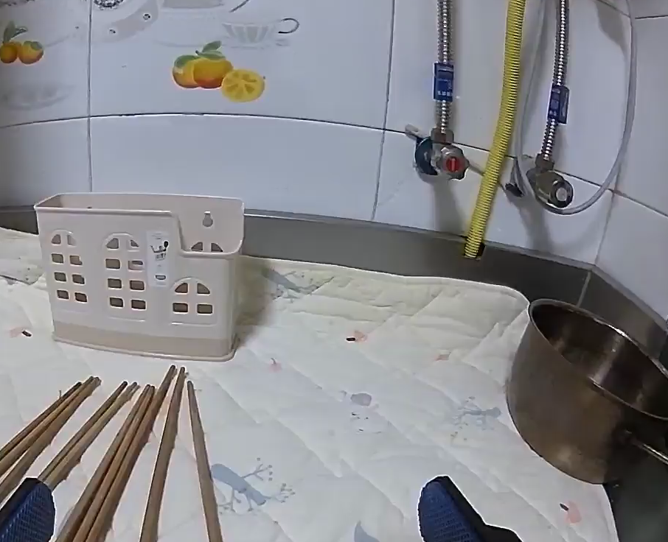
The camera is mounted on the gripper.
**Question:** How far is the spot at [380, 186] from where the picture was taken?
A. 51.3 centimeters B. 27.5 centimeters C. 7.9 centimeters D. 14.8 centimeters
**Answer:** A. 51.3 centimeters

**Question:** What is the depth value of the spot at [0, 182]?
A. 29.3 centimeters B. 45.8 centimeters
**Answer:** B. 45.8 centimeters

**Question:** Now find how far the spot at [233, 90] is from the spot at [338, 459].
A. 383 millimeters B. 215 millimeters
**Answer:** A. 383 millimeters

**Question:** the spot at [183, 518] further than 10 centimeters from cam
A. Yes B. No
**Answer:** A. Yes

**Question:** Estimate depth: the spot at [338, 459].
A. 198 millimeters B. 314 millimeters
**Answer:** B. 314 millimeters

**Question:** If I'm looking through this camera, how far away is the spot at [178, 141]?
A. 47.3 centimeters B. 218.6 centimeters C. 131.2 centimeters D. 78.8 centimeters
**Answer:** A. 47.3 centimeters

